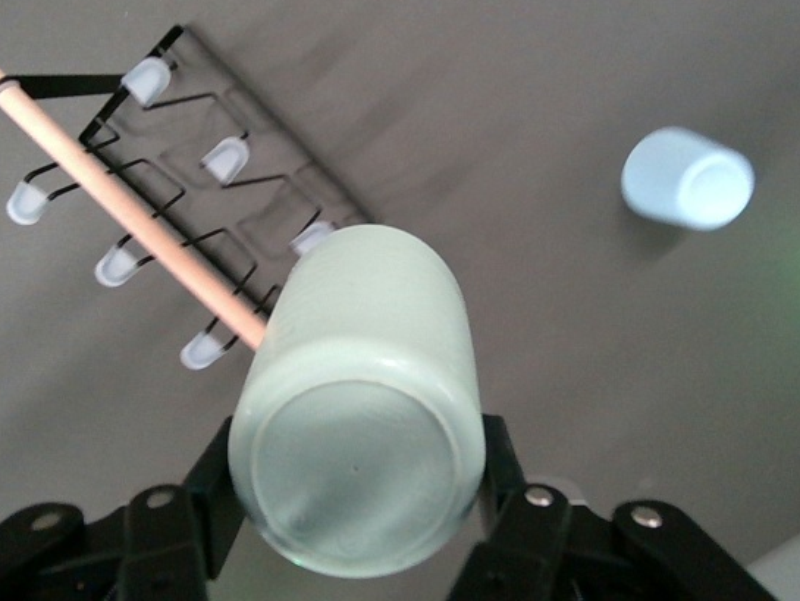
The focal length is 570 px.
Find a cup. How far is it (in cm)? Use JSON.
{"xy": [355, 401], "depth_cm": 12.0}
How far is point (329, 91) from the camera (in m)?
0.466
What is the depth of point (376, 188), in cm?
49.1
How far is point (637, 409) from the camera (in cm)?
56.2
